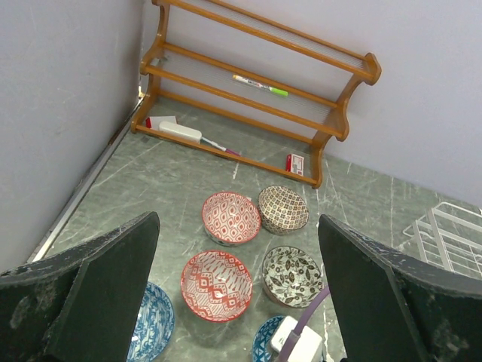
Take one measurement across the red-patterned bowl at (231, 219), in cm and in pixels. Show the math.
Physical size ≈ 11.2 cm
Edge pixels: (204, 225), (257, 210)
Size in the image = √((257 - 204)² + (225 - 210)²) = 55 px
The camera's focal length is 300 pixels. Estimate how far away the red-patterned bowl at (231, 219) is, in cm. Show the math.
Distance from the camera = focal length · physical size / size in the image = 300 · 11.2 / 55 = 61.1 cm
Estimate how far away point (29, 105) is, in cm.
37.6
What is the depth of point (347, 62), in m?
0.666
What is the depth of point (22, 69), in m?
0.344
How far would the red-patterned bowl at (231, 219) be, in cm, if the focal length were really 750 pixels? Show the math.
Distance from the camera = focal length · physical size / size in the image = 750 · 11.2 / 55 = 152.7 cm
